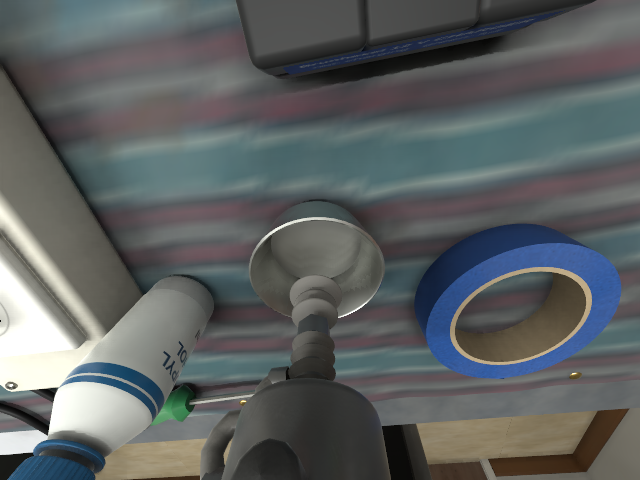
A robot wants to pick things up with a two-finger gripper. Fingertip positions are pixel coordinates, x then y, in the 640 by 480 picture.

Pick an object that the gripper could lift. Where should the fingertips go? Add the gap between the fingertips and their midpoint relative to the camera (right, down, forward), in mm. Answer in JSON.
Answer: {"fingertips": [[534, 279], [603, 239]], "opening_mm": 42, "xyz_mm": [156, 13, 161]}

